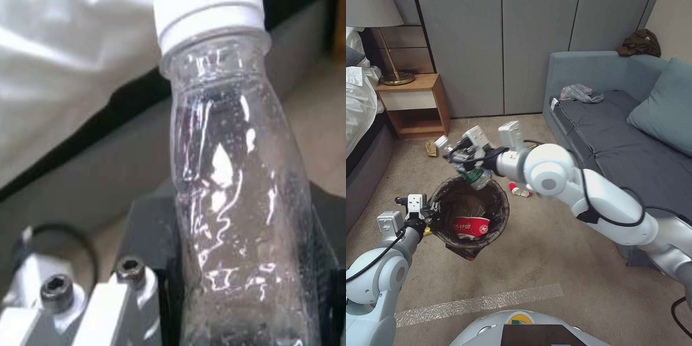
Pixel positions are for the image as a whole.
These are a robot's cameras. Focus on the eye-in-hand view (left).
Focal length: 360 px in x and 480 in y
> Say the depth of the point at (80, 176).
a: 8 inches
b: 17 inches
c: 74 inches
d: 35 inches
d: 35 inches
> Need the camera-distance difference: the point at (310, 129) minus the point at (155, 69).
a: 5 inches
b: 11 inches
b: 11 inches
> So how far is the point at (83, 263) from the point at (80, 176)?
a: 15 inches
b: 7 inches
b: 7 inches
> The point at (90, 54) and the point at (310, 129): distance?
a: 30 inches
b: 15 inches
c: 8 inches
a: 30 inches
